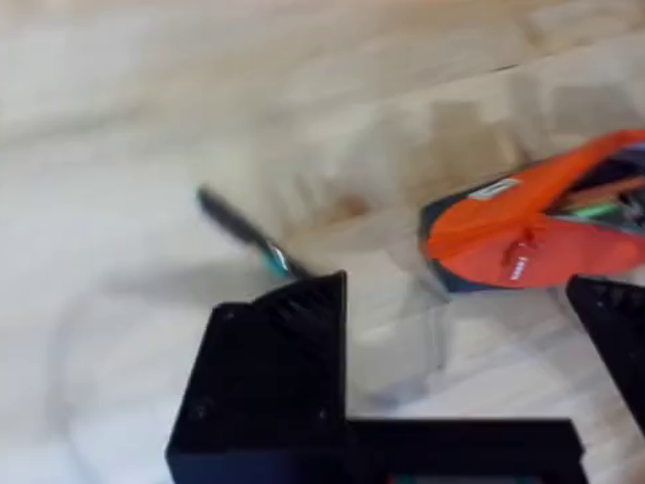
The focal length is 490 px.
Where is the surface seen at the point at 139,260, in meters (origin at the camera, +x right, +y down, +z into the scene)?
(-0.133, 0.013, 0.365)

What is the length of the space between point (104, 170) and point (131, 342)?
0.419 feet

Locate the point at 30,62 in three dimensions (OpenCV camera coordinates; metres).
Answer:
(-0.216, -0.133, 0.375)

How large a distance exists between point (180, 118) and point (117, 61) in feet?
0.21

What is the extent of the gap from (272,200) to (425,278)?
141 mm

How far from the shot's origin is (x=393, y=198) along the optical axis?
0.41 metres

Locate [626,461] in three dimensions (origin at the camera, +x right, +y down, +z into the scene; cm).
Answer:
(26.9, 19.4, 41.6)

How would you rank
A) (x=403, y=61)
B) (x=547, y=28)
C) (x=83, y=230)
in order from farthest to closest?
(x=547, y=28)
(x=403, y=61)
(x=83, y=230)

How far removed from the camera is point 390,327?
15.43 inches

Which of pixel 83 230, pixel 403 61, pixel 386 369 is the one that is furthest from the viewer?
pixel 403 61

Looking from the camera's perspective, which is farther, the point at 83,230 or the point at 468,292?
the point at 468,292

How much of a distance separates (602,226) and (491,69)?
0.628ft

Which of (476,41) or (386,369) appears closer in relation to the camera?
(386,369)

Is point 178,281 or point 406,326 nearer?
point 178,281

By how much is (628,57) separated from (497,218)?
0.29m

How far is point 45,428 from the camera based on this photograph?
33.7 centimetres

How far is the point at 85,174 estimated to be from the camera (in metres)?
0.37

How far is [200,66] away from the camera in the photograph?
397 millimetres

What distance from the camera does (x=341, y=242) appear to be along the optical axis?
394mm

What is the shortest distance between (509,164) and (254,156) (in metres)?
0.23

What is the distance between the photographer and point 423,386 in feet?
1.28

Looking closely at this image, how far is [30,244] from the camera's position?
1.161ft

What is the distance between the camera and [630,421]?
42.1 cm
